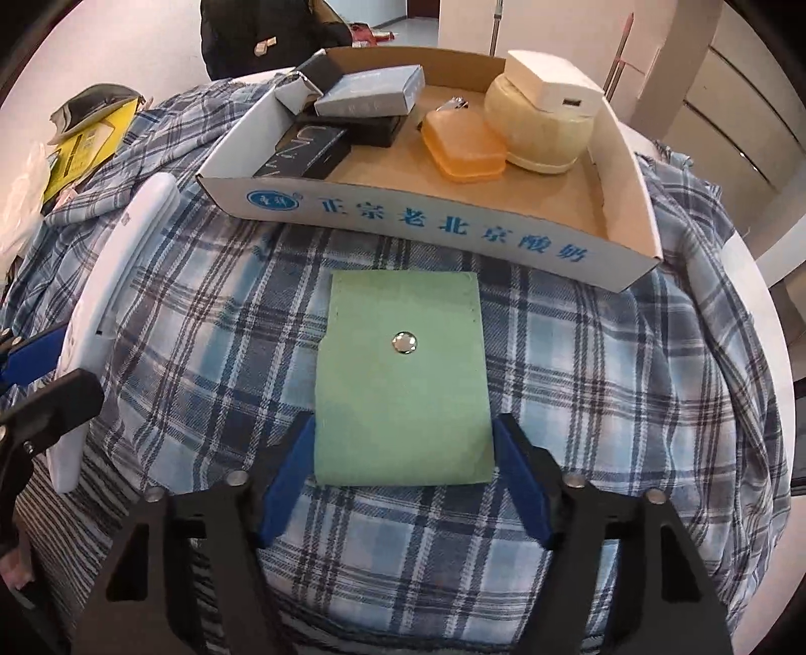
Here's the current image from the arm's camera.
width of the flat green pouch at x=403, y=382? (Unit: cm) 7.1 cm
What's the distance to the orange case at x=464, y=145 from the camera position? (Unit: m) 0.153 m
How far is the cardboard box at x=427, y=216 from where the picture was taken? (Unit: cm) 12.7 cm
